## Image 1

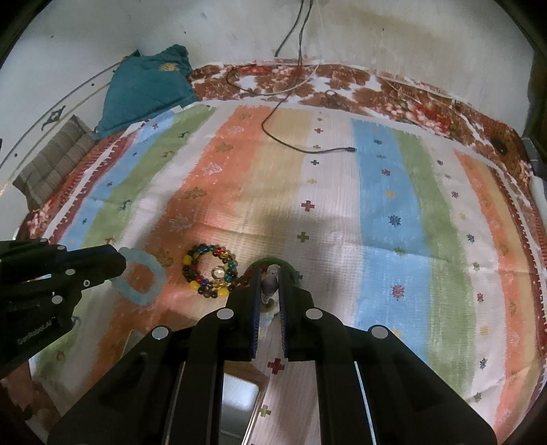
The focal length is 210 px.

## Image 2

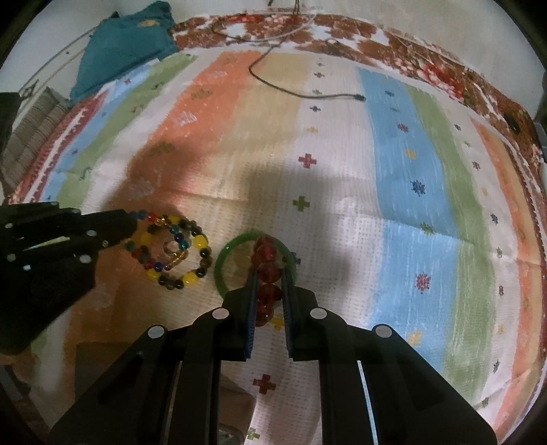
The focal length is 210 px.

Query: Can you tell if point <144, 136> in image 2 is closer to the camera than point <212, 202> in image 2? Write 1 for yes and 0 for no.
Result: 0
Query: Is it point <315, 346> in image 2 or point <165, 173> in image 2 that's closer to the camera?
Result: point <315, 346> in image 2
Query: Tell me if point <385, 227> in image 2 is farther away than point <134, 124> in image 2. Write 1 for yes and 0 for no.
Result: 0
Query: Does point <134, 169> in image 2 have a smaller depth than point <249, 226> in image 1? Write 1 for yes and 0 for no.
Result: 1
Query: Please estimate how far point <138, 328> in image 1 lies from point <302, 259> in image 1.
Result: 9.5in
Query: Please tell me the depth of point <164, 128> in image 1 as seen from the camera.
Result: 19.6in
